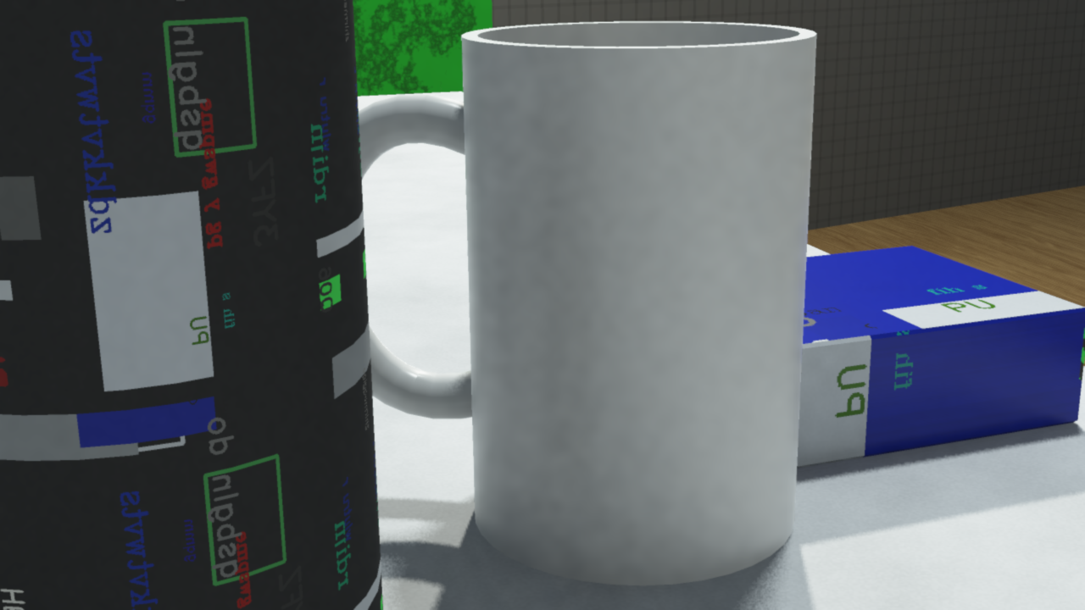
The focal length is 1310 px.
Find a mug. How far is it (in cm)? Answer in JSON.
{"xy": [625, 290], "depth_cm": 23.0}
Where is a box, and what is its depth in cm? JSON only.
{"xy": [928, 355], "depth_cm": 30.2}
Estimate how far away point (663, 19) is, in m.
3.991
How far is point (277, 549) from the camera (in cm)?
16.5
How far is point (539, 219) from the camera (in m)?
0.232
